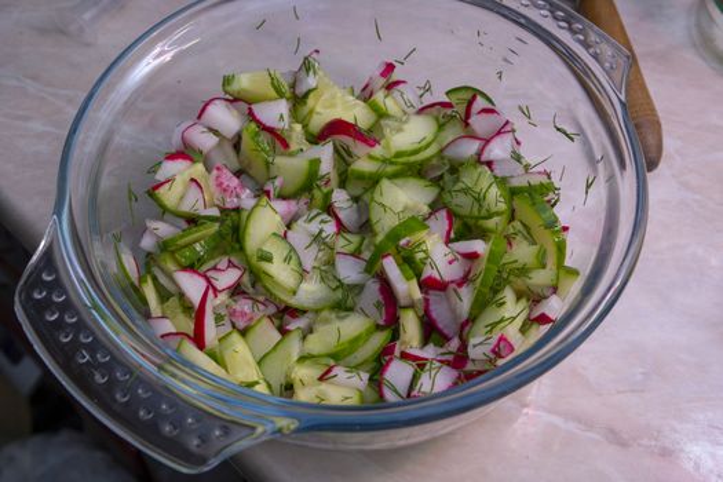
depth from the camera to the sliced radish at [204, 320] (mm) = 481
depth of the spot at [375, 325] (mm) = 490
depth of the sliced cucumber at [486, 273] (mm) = 486
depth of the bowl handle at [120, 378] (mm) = 436
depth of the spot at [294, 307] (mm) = 501
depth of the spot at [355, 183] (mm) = 538
